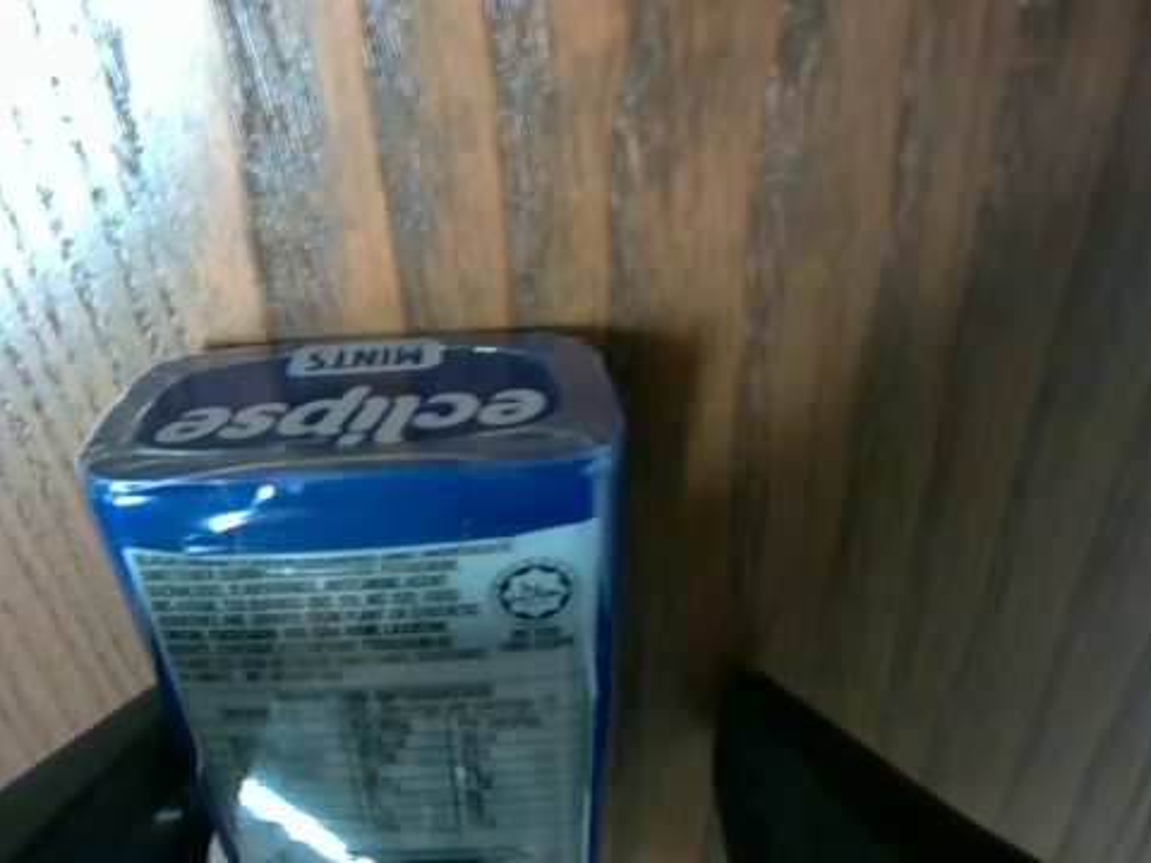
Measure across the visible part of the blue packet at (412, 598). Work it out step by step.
True span: about 3.6 cm
Edges: (128, 598), (610, 598)
Span in the image = 610 - 128 = 482 px
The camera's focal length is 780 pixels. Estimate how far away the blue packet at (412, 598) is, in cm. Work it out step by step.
Depth = focal length * true span / span in the image = 780 * 3.6 / 482 = 5.8 cm
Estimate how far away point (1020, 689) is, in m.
0.10
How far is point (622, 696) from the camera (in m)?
0.10
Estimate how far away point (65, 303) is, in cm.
7.0
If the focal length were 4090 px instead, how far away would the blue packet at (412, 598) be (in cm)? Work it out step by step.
Depth = focal length * true span / span in the image = 4090 * 3.6 / 482 = 30.5 cm
